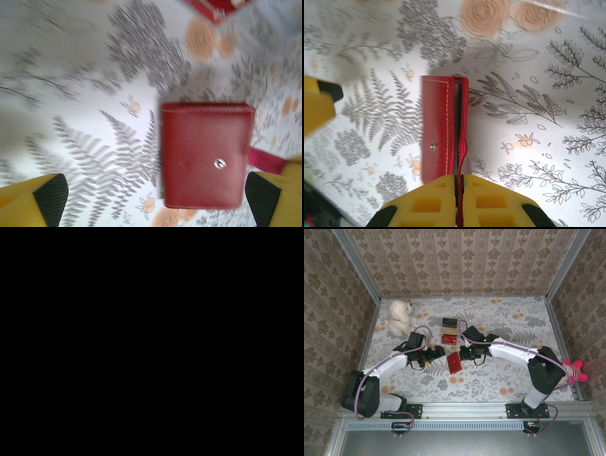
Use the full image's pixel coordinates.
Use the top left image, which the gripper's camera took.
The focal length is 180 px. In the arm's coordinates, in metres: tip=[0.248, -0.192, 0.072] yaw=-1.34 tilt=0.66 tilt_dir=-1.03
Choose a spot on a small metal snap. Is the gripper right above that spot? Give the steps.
Small metal snap: at (219, 163)
Spot straight below the gripper: (109, 143)
Offset right in the picture ≈ 0.084 m
Offset up in the picture ≈ -0.029 m
Picture right, in the arm's axes = (cos(yaw), sin(yaw)) = (cos(-1.34), sin(-1.34)) = (0.229, -0.973)
Picture up, in the arm's axes = (-sin(yaw), cos(yaw)) = (0.973, 0.229)
Move = offset right × picture right + offset up × picture up = 0.084 × (0.229, -0.973) + (-0.029) × (0.973, 0.229) = (-0.009, -0.088) m
New position = tip + move = (0.248, -0.192) + (-0.009, -0.088) = (0.239, -0.280) m
Length of the move = √((-0.009)² + (-0.088)²) = 0.088 m
Lined up (within 0.02 m)? 0.088 ≥ 0.02, so no
